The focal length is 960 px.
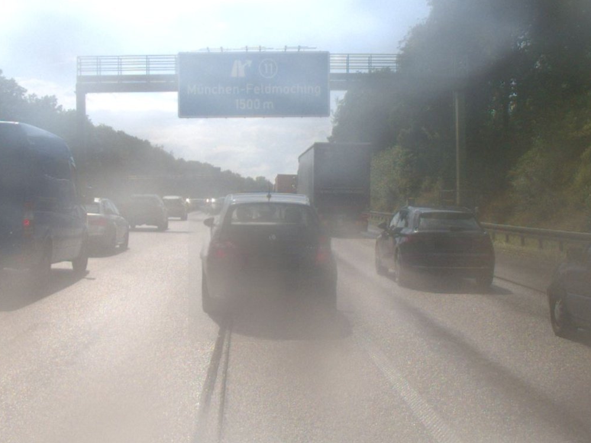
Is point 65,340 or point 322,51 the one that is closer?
point 65,340

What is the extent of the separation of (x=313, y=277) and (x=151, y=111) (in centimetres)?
3999

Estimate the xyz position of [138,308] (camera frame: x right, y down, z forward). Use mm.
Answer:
(-2184, 1154, 13269)

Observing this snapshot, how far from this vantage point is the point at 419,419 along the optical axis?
6.57m

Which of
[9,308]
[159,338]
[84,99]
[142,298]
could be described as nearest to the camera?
[159,338]

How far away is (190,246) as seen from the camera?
11776 millimetres

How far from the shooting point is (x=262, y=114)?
165ft

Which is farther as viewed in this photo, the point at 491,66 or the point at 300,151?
the point at 491,66

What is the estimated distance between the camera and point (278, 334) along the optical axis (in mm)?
10966

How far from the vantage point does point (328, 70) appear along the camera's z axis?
5033 cm

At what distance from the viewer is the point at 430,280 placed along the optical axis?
1681cm

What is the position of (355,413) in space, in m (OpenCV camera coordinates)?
(0.42, 1.28, 6.76)

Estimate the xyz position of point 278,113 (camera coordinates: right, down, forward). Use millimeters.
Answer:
(-914, -5442, 50315)

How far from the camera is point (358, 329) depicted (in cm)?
1146

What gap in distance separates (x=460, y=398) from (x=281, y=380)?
154cm

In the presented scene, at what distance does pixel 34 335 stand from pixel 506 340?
5.25 meters

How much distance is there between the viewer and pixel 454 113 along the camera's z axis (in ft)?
170

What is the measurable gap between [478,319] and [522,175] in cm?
3130

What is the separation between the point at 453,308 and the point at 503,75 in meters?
46.6

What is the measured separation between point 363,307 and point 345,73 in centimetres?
3785

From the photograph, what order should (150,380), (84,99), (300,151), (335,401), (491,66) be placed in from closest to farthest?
(335,401) → (150,380) → (300,151) → (84,99) → (491,66)

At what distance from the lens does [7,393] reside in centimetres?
740

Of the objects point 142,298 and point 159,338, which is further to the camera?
point 142,298
